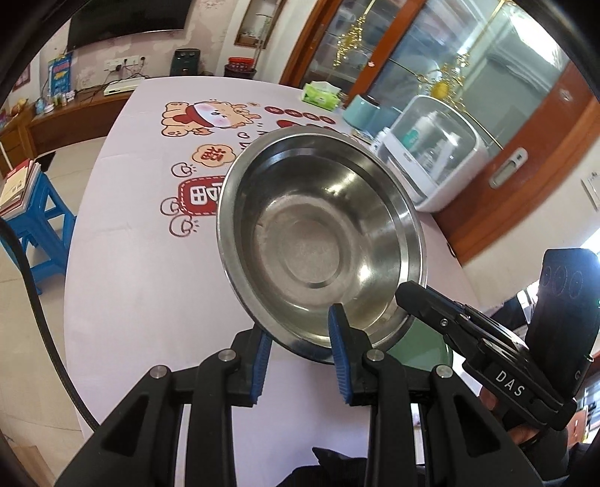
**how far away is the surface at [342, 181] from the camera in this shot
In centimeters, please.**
17.3 centimeters

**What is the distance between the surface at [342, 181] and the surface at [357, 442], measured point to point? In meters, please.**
0.332 meters

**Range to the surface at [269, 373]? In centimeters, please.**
25.8 centimeters

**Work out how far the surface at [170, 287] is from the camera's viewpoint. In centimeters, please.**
26.6 centimeters

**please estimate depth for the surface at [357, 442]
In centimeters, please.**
23.6 centimeters

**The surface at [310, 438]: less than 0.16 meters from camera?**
No

